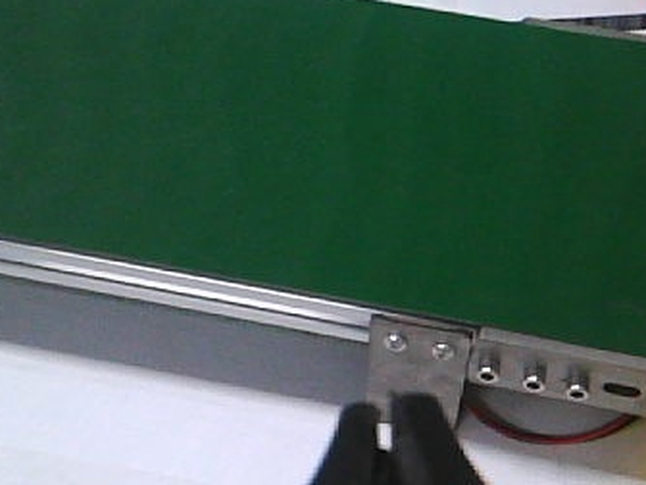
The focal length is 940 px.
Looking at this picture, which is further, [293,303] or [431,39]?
[431,39]

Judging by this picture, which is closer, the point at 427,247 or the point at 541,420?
the point at 427,247

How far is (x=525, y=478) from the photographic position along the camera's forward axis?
339 mm

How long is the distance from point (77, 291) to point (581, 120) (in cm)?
19.4

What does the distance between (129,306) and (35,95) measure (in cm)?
8.8

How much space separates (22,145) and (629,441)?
0.247 m

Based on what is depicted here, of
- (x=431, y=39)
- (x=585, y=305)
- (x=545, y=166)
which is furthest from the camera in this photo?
(x=431, y=39)

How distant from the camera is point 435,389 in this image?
324 mm

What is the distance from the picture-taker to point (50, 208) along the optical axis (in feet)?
1.075

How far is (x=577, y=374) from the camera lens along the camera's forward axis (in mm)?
294

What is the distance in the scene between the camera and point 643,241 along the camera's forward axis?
31.7cm

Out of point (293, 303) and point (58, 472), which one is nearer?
point (293, 303)

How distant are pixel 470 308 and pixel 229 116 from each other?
0.119 metres

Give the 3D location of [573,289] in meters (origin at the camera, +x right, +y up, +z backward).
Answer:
(0.083, -0.016, -0.306)

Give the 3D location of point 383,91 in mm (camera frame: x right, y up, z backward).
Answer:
(23, 58, -361)

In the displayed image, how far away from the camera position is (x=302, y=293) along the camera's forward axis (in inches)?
12.12

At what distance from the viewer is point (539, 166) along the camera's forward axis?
0.338 metres

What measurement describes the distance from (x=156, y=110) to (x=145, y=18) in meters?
0.053

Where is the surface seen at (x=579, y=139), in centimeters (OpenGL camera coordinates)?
(9.6, 3.8, -34.5)

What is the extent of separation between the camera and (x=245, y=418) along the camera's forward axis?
14.06 inches

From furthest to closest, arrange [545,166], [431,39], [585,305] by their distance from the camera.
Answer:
[431,39] > [545,166] > [585,305]

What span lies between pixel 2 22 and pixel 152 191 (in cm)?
11.0

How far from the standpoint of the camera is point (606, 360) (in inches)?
11.35
